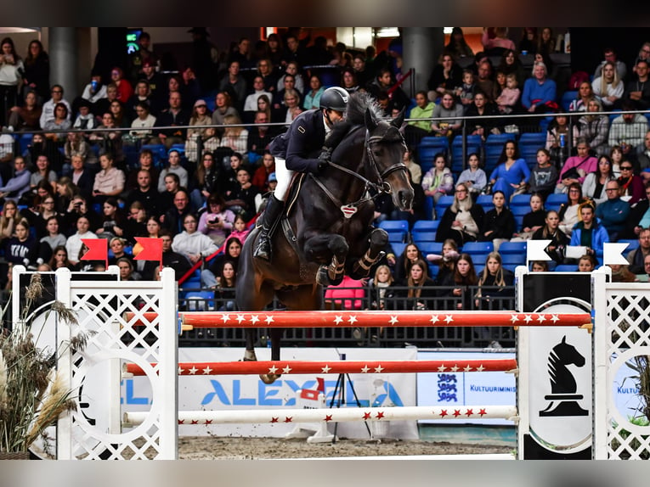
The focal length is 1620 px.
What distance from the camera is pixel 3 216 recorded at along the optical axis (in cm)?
1959

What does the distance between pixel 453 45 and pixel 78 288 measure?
49.2 ft

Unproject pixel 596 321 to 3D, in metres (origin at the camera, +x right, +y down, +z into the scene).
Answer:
(1.21, 0.35, 7.22)

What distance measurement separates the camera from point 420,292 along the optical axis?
598 inches

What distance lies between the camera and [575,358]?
8.67m

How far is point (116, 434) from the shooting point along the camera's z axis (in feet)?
23.6

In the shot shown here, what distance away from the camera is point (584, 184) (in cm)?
1733

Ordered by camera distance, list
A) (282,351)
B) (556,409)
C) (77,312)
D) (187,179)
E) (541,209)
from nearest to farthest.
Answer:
(77,312), (556,409), (282,351), (541,209), (187,179)

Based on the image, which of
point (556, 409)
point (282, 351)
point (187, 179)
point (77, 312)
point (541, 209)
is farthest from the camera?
point (187, 179)

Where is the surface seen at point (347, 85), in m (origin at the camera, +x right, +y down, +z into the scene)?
(0.27, -1.96, 20.06)

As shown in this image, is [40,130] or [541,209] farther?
[40,130]

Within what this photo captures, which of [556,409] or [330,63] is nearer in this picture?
[556,409]

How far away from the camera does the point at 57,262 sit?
18.2 meters

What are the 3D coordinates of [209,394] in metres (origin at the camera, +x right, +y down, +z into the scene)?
(-1.03, 1.35, 14.52)

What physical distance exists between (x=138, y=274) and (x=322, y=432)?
4.90 meters

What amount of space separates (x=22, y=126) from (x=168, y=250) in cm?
551

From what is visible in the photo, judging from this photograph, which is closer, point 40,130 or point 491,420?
point 491,420

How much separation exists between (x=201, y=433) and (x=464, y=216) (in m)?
4.47

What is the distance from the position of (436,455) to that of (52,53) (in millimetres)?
14391

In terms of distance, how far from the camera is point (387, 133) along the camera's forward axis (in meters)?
8.52

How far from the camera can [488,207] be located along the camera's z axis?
59.8 feet

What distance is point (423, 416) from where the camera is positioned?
27.8 feet

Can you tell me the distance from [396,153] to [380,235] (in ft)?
1.51
